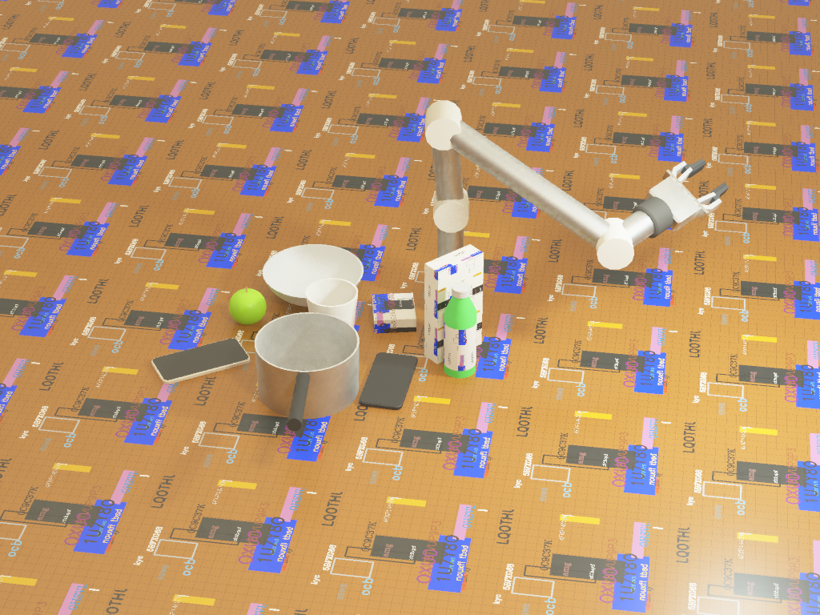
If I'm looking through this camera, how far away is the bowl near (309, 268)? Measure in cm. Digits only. 338
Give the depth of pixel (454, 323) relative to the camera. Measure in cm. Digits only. 306
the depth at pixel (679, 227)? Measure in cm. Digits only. 310
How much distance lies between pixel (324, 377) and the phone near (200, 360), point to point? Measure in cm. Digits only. 27
